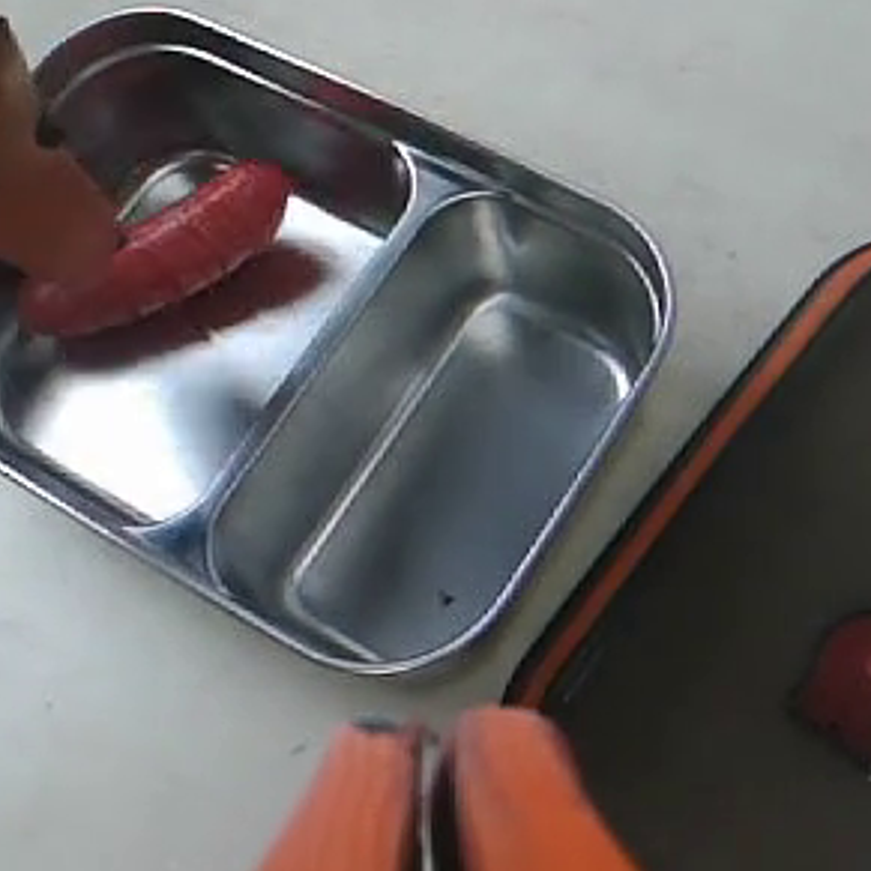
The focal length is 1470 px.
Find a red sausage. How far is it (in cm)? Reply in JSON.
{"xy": [214, 231], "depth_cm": 45.9}
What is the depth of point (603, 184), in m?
0.479
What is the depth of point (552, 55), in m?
0.504
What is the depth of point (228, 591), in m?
0.392
